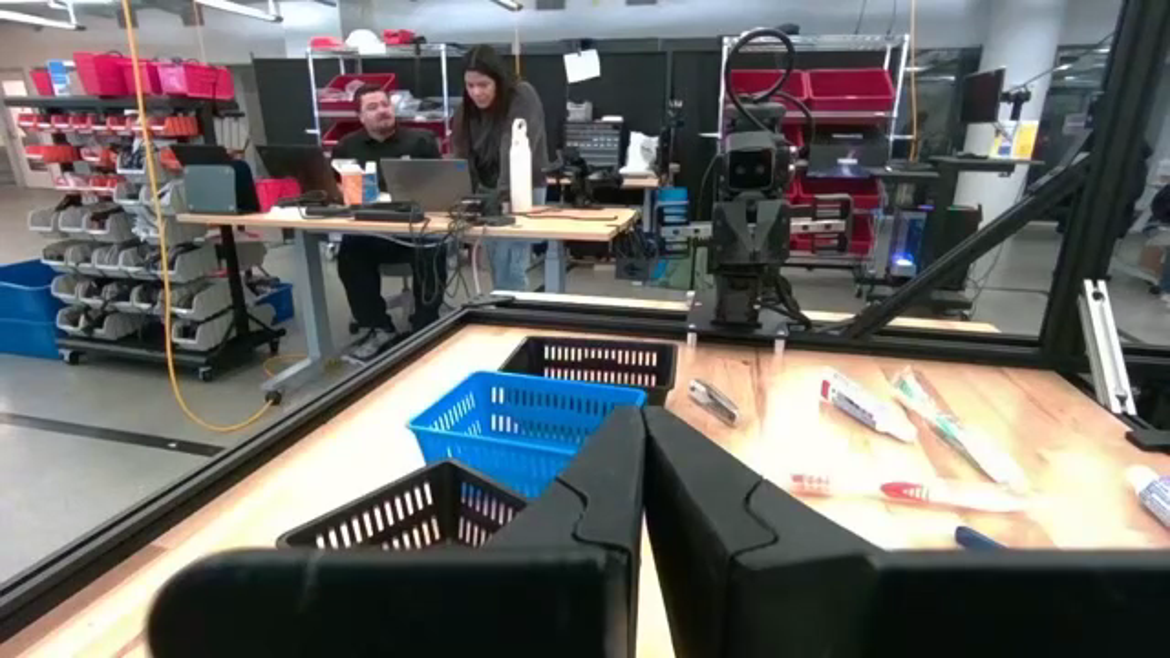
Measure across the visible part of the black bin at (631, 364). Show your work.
Real size: about 16.0 cm
Edge pixels: (508, 357), (673, 376)
Apparent size = sqrt((673 - 508)^2 + (376 - 357)^2) = 166 px
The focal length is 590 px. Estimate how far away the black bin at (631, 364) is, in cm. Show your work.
Depth = focal length * real size / apparent size = 590 * 16.0 / 166 = 56.9 cm
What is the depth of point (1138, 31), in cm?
56.0
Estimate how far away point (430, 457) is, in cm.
41.6
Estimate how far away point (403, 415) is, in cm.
55.2
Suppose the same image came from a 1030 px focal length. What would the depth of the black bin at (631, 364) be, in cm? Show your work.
Depth = focal length * real size / apparent size = 1030 * 16.0 / 166 = 99.3 cm
